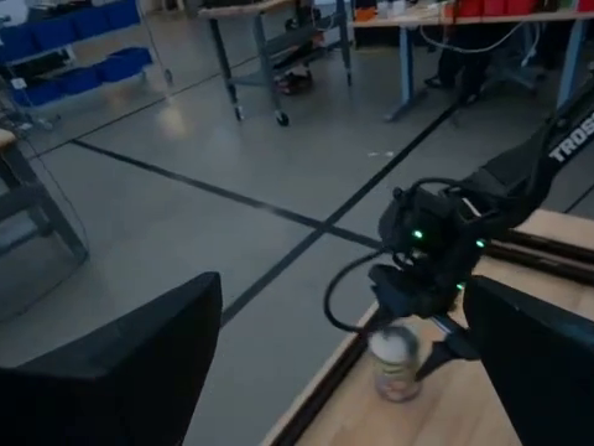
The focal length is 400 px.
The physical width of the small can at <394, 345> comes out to 0.055 m.
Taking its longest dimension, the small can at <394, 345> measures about 0.108 m.
